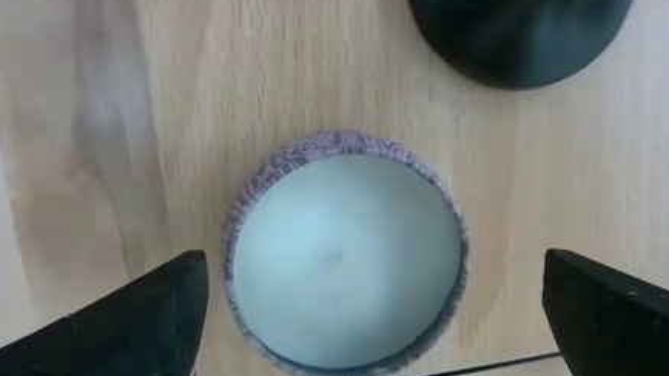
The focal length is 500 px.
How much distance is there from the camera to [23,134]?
0.179 meters

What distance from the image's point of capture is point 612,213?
167 mm

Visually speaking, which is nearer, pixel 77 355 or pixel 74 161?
pixel 77 355

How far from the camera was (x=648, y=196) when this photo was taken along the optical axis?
168mm

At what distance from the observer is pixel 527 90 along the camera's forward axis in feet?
0.507

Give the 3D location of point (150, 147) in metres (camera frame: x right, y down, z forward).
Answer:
(-0.068, -0.015, 0.186)

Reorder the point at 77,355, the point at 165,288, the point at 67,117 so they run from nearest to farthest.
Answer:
the point at 77,355 → the point at 165,288 → the point at 67,117

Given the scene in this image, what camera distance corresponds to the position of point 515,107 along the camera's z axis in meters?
0.155

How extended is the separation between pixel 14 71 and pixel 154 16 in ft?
0.240

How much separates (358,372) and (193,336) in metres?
0.047

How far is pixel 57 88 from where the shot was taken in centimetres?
17.8

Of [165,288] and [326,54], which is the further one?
[326,54]

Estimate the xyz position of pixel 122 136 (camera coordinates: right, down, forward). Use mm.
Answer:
(-77, -19, 184)

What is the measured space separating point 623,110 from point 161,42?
144 mm

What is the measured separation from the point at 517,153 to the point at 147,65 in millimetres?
114

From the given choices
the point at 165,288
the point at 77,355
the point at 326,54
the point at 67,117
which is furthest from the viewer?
the point at 67,117

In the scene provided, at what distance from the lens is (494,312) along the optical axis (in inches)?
6.57

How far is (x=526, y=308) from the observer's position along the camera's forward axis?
6.63 inches

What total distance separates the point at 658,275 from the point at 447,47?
4.48 inches

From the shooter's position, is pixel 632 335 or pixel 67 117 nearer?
pixel 632 335

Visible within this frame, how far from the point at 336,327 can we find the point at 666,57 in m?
0.136

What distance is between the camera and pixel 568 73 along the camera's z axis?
0.148 meters

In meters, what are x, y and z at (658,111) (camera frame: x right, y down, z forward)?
(0.107, -0.025, 0.163)
